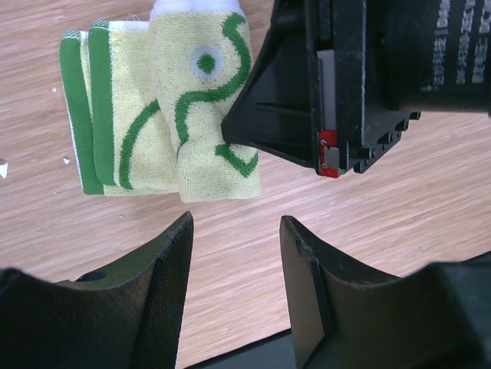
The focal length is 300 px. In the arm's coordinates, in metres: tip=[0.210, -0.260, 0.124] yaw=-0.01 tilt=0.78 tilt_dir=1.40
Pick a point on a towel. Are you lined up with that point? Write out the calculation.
Towel: at (133, 153)
Going straight down, the gripper lands at: (220, 192)
Gap right in the picture ≈ -0.065 m
Gap up in the picture ≈ 0.033 m
Picture right, in the arm's axes = (cos(yaw), sin(yaw)) = (cos(-0.01), sin(-0.01)) = (1.000, -0.010)
Picture up, in the arm's axes = (-sin(yaw), cos(yaw)) = (0.010, 1.000)
Move = gap right × picture right + gap up × picture up = -0.065 × (1.000, -0.010) + 0.033 × (0.010, 1.000) = (-0.065, 0.034) m
Goal = tip + move = (0.210, -0.260) + (-0.065, 0.034) = (0.145, -0.226) m
Length of the move = √((-0.065)² + 0.034²) = 0.073 m
Lined up (within 0.02 m)? 0.073 ≥ 0.02, so no
